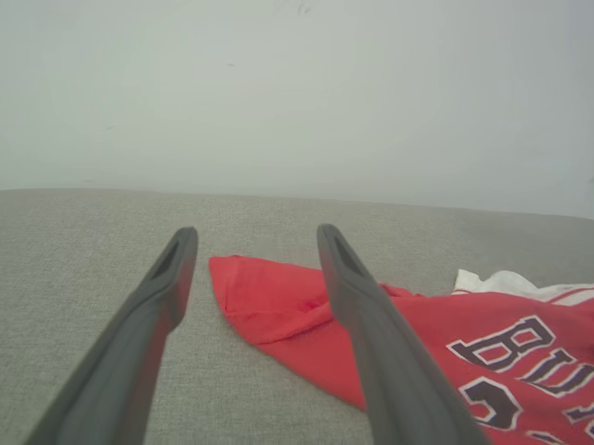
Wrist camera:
Need the farther of point column 195, row 385 and point column 272, row 112 from the camera. point column 272, row 112
am i right that point column 28, row 138 is further from camera than point column 424, row 323 Yes
Which is closer: point column 335, row 386, the pale wall at pixel column 273, row 93? point column 335, row 386
Point column 417, row 174 and point column 167, row 281: which is further from the camera? point column 417, row 174
what's the real distance point column 167, row 281 to the pale wall at pixel column 273, row 93
Measure in cm. Just the number. 50.2
